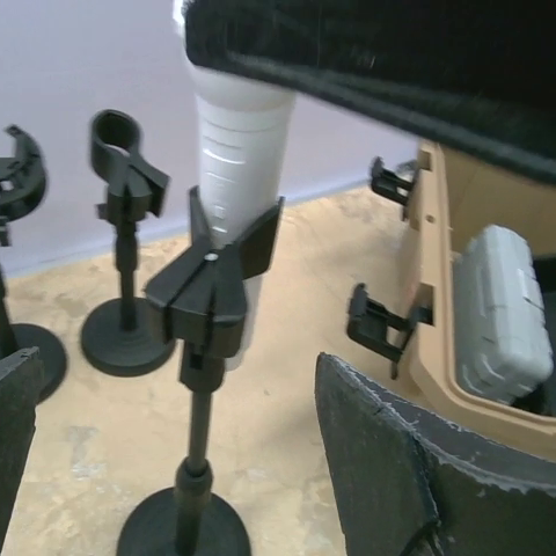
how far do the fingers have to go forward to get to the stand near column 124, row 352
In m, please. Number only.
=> 0.220
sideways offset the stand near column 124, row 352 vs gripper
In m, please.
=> left: 0.079
